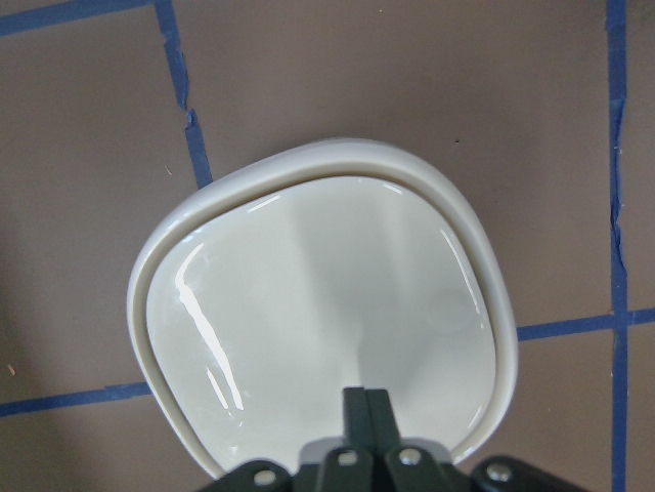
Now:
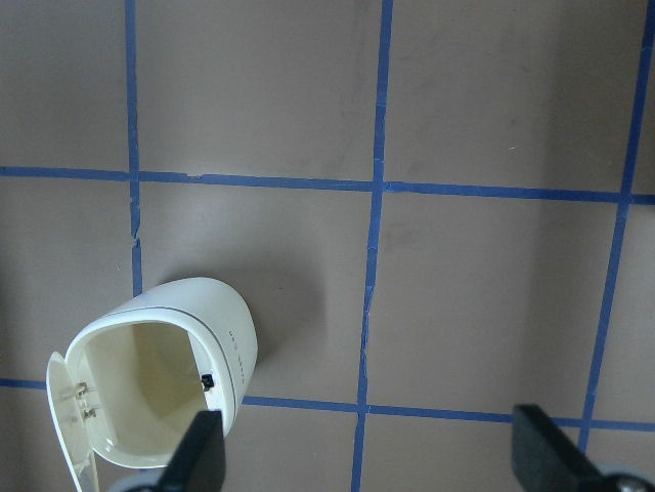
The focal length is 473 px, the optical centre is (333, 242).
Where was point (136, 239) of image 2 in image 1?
[189, 111]
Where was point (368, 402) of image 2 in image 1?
[632, 306]
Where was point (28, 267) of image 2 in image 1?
[16, 207]
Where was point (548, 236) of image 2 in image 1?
out of view
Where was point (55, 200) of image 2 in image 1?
[32, 73]
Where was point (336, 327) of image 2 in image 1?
[563, 189]
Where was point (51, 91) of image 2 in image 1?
out of view
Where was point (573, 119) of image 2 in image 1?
out of view
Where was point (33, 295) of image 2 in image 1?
[38, 255]
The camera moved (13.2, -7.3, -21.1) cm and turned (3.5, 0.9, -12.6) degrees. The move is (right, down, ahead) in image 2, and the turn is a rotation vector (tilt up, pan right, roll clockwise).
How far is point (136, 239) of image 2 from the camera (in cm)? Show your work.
Match in image 1: (189, 111)
Lens distortion: small
Without the rotation = (189, 111) rotated by (-3.5, -0.9, 12.6) degrees = (212, 112)
Shift in y = 112 - 239 = -127 px
Pixels from centre = 112 - 242 = -130 px
Depth = (focal length * move down - pixels from centre * move ahead) / shift = (473 * (-7.3) - (-130) * (-21.1)) / (-127) = (-3452.9 - 2743) / (-127) = -6195.9 / (-127) = 48.8 cm
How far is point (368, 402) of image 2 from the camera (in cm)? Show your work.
Match in image 1: (632, 306)
Lens distortion: small
Without the rotation = (632, 306) rotated by (-3.5, -0.9, 12.6) degrees = (602, 398)
Shift in x = 602 - 368 = 234 px
Pixels from centre = 602 - 333 = 269 px
Depth = (focal length * move right - pixels from centre * move ahead) / shift = (473 * 13.2 - 269 * (-21.1)) / 234 = (6243.6 - (-5675.9)) / 234 = 11919.5 / 234 = 50.9 cm
